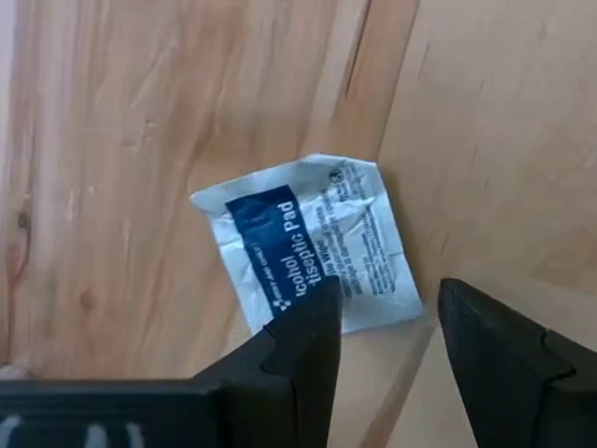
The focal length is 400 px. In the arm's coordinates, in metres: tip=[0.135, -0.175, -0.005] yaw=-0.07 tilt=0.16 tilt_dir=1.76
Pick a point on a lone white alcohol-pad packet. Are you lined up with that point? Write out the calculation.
Lone white alcohol-pad packet: pixel (312, 254)
Spot straight below the gripper: (394, 292)
Offset right in the picture ≈ -0.024 m
Offset up in the picture ≈ 0.010 m
Picture right, in the arm's axes = (cos(yaw), sin(yaw)) = (cos(-0.07), sin(-0.07)) = (0.998, -0.070)
Picture up, in the arm's axes = (-sin(yaw), cos(yaw)) = (0.070, 0.998)
Move = offset right · picture right + offset up · picture up = -0.024 · (0.998, -0.070) + 0.010 · (0.070, 0.998) = (-0.023, 0.012) m
Goal = tip + move = (0.135, -0.175) + (-0.023, 0.012) = (0.112, -0.163) m
Length of the move = √((-0.023)² + 0.012²) = 0.026 m
Lined up (within 0.02 m)? 0.026 ≥ 0.02, so no
